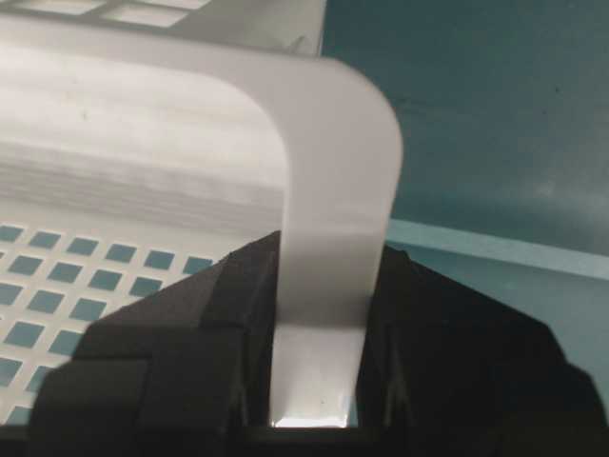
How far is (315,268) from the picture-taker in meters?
0.118

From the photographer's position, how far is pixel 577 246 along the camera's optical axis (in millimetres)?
286

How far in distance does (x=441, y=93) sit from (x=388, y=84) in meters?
0.022

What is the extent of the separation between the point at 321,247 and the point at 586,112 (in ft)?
0.611

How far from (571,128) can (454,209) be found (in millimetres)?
60

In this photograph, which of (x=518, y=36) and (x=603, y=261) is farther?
(x=603, y=261)

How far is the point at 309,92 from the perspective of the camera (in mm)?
101

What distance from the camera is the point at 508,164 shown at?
0.269 meters

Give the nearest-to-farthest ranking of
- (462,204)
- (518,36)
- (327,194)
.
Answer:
(327,194) → (518,36) → (462,204)

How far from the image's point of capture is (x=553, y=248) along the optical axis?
0.288 meters

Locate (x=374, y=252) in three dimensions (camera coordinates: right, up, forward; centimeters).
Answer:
(1.4, -0.3, 11.5)

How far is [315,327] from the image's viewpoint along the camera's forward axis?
0.126 meters

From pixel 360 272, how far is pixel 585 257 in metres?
0.210

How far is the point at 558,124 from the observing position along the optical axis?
25.7 cm

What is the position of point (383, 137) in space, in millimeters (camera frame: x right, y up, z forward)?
(14, 17, 103)

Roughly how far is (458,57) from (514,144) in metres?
0.046

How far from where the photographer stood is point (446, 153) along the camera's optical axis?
0.270 metres

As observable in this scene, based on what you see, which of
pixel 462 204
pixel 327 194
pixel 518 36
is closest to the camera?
pixel 327 194

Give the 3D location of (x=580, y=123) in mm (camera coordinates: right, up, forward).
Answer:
(116, 47, 256)

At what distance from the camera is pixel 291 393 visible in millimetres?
137

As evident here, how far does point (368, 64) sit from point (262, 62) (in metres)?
0.164

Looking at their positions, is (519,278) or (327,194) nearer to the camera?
(327,194)

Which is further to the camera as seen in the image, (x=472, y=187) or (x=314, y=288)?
(x=472, y=187)
